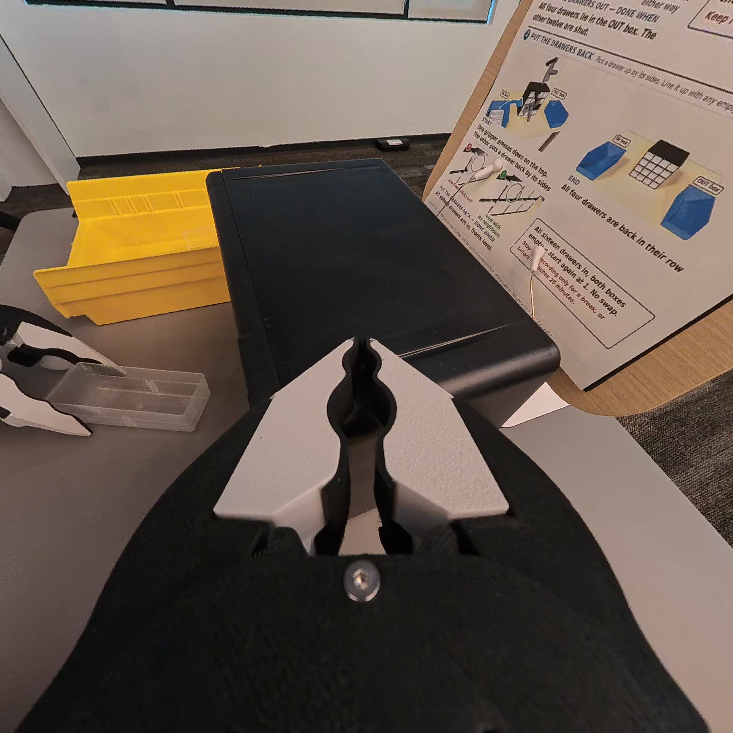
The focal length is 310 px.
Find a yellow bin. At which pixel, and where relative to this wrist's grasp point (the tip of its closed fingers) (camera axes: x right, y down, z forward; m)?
[139,257], offset (-0.266, -0.115, 0.209)

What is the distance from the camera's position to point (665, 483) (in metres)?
0.35

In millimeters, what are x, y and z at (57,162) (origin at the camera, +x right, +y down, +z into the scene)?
(-1908, -1258, 1899)

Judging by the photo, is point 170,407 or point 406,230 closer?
point 406,230

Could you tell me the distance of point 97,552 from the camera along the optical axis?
275 mm

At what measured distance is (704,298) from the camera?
0.19 meters

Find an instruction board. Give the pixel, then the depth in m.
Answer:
[594, 178], 0.234 m

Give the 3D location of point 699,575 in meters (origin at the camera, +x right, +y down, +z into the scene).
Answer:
(0.321, 0.202, 0.297)

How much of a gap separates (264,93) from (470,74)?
1.74 metres

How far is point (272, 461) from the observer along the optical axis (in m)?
0.07

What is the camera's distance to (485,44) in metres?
2.50

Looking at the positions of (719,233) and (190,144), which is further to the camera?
(190,144)

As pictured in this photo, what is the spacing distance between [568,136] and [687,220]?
0.12 metres

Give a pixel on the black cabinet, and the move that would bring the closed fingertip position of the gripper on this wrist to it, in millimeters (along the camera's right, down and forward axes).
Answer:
(357, 257), offset (-5, -58, 48)

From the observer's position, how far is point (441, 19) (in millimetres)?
2310

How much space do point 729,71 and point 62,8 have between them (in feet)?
9.76

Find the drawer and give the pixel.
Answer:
(131,396)

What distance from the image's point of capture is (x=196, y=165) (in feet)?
7.52

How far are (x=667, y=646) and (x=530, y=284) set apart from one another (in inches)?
13.02

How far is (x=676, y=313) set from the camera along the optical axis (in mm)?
198

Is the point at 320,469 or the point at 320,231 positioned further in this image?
the point at 320,231

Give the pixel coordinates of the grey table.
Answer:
(119, 496)
